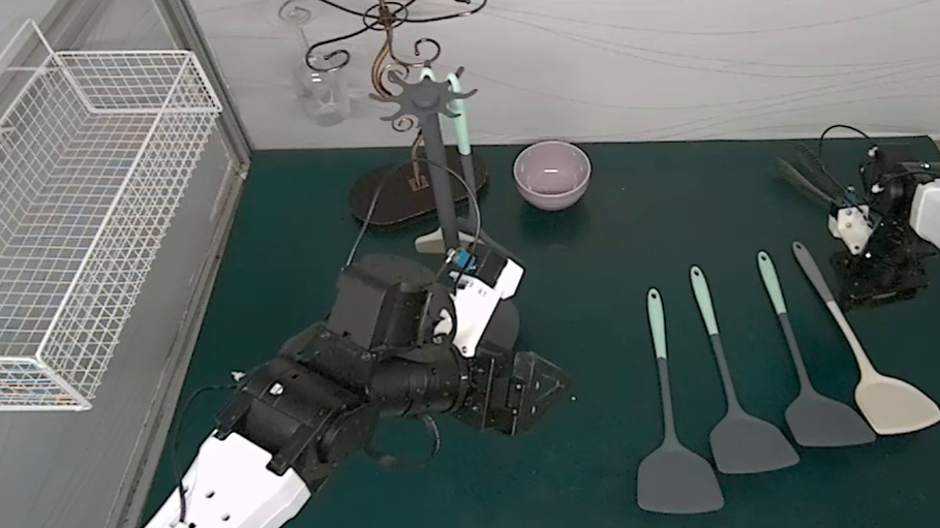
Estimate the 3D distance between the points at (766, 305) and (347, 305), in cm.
66.9
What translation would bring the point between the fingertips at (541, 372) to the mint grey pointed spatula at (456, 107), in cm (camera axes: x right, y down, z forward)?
-8.7, -25.5, 4.6
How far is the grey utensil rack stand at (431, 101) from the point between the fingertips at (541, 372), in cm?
27.6
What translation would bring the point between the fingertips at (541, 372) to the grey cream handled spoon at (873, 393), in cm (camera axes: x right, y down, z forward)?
40.8, 7.6, 24.6
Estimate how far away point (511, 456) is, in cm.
90.2
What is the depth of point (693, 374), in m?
0.975
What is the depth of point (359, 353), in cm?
53.7
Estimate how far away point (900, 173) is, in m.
0.767
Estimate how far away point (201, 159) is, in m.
0.774
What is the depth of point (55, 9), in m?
0.811
